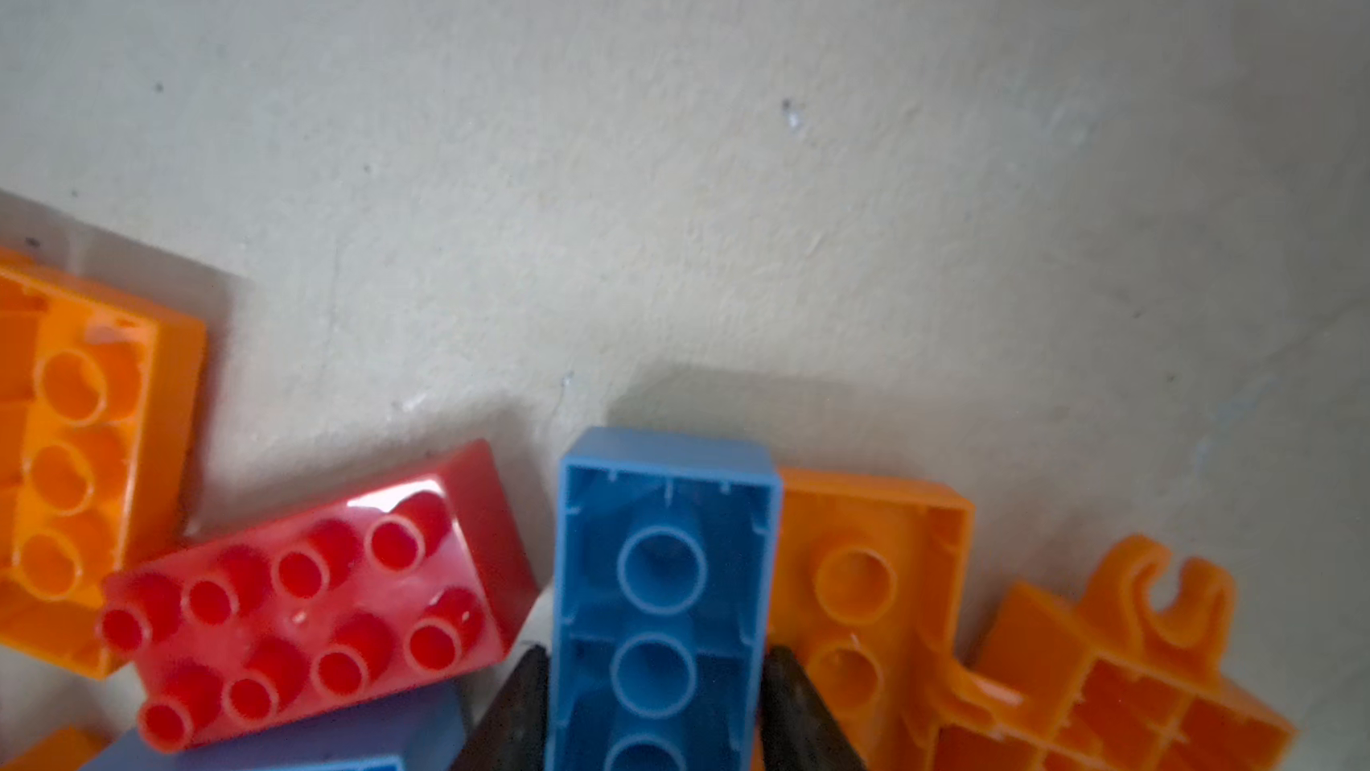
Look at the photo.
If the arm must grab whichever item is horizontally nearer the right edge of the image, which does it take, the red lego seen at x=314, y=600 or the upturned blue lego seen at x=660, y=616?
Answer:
The upturned blue lego
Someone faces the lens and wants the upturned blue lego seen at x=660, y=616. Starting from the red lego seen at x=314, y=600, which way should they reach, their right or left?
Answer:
Left
